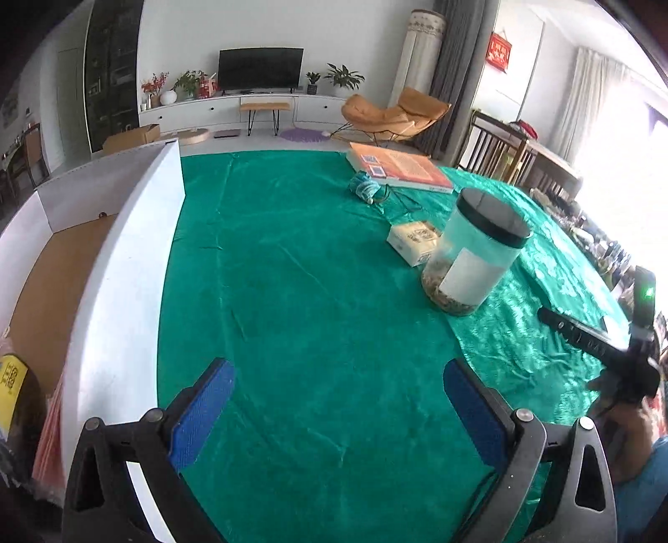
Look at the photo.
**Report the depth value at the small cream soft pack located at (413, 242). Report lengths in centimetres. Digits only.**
30.6

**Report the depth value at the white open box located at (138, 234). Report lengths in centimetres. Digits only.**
18.1

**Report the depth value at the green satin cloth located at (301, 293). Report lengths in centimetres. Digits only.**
26.1

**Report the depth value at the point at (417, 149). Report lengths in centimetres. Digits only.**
252.2

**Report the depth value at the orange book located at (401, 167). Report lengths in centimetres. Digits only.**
48.6

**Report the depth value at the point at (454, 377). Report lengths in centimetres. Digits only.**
10.0

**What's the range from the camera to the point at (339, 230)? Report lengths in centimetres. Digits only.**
34.5

